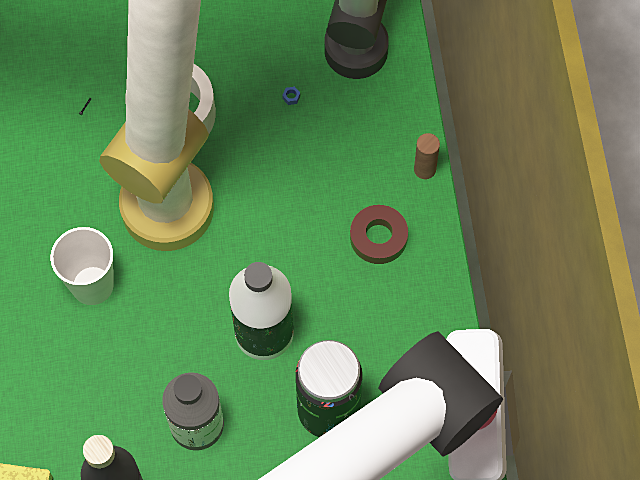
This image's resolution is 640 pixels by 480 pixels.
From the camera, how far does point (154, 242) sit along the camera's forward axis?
1995 millimetres

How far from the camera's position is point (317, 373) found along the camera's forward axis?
180.3cm

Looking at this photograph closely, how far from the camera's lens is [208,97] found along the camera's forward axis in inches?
80.53

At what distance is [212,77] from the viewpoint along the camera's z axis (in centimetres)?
211.0

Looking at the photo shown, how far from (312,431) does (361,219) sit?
0.877ft

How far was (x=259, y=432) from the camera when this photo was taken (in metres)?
1.935

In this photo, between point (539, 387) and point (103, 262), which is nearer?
point (103, 262)

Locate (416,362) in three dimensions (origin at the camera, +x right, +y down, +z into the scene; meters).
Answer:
(0.086, 0.109, 1.508)

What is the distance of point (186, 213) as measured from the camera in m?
2.001

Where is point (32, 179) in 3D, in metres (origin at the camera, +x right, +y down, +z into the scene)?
(-0.350, -0.074, 2.058)

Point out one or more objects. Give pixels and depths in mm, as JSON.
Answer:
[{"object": "cup", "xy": [84, 264], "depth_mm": 1999}, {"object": "jar", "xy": [327, 386], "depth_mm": 1798}]

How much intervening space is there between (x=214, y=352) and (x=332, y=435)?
565 mm

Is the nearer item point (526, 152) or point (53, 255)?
point (53, 255)

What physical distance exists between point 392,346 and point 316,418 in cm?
16.1

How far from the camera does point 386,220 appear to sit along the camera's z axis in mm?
2014

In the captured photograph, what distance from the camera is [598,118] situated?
2.780m

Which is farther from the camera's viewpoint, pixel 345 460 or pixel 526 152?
pixel 526 152

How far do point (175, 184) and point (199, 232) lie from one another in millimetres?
111
